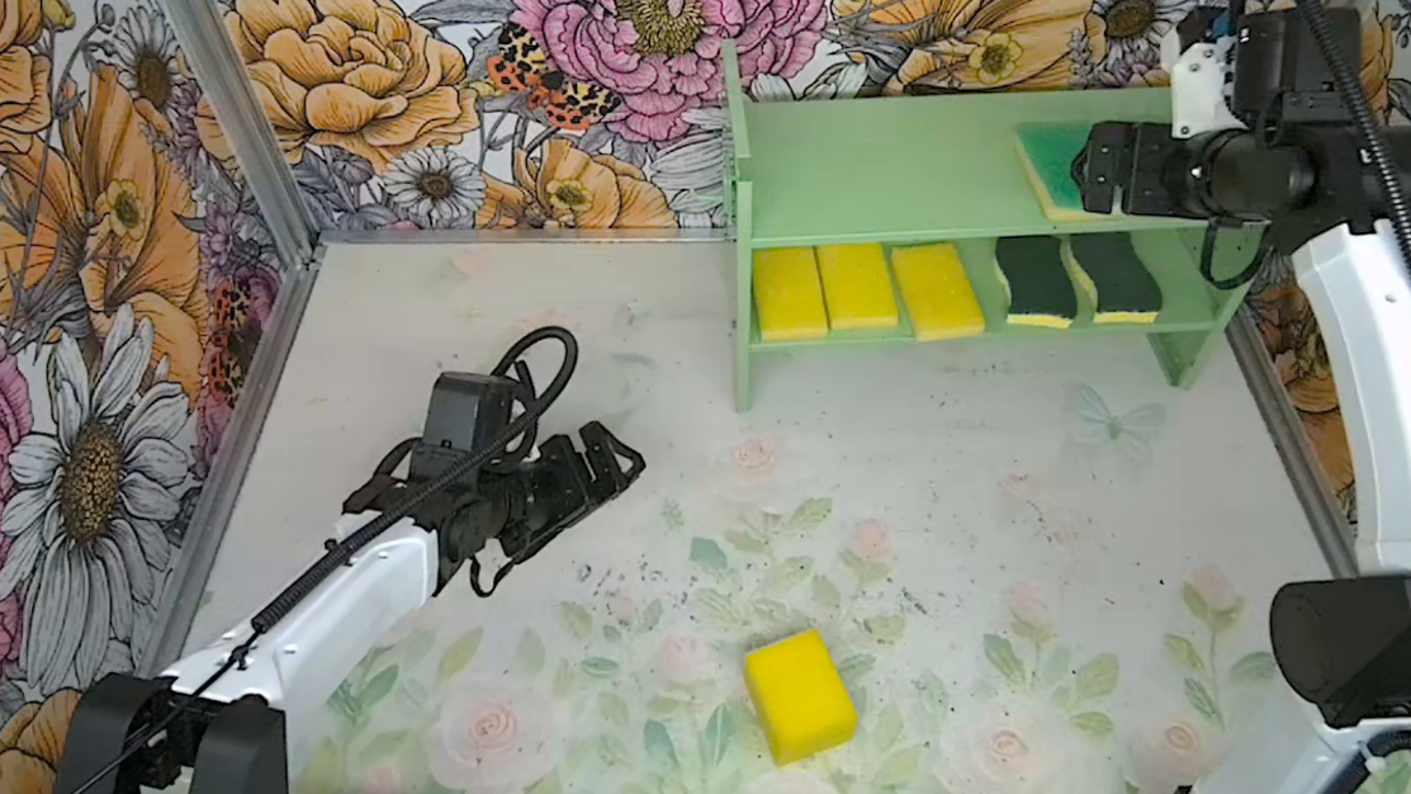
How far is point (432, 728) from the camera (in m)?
0.85
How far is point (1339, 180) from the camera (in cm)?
50.6
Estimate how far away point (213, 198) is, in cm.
108.9
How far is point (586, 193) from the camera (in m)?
1.24
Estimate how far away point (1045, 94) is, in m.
1.12
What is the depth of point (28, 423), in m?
0.79
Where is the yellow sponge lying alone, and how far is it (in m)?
(805, 707), 0.823 m
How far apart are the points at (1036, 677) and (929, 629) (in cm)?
10.2
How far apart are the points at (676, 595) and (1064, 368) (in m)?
0.52
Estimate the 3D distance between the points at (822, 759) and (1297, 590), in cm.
44.2
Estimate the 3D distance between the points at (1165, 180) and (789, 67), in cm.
51.0
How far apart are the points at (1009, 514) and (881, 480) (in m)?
0.14
